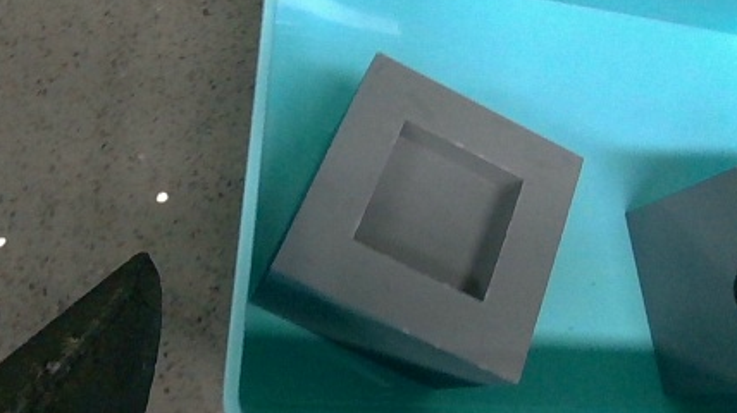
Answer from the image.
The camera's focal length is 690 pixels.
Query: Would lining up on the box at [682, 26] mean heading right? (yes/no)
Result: Yes.
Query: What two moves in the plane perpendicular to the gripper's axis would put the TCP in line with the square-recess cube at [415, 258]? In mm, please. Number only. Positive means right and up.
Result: (4, -84)
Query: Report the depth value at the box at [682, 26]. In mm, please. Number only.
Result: 413
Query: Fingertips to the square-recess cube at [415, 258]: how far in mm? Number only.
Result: 135
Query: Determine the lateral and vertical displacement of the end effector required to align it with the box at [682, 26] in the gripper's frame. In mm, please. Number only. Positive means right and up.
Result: (177, -76)
